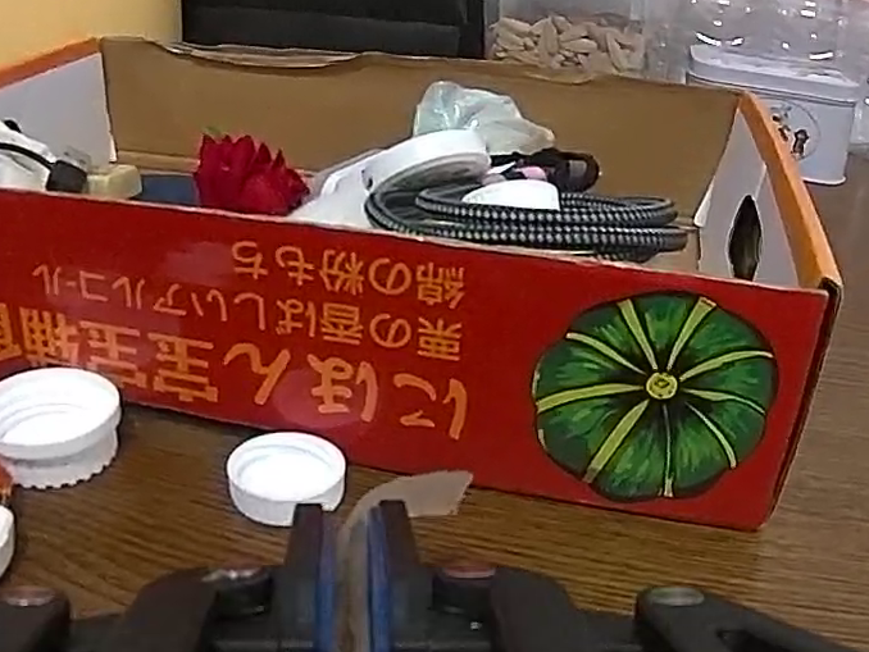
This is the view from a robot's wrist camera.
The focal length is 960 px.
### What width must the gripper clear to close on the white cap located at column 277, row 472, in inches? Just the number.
1.2

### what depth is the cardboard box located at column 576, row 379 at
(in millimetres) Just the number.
227

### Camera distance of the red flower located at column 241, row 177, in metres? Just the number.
0.336

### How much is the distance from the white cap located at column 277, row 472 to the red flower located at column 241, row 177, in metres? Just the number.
0.130

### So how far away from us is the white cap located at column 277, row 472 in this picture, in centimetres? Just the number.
24.2

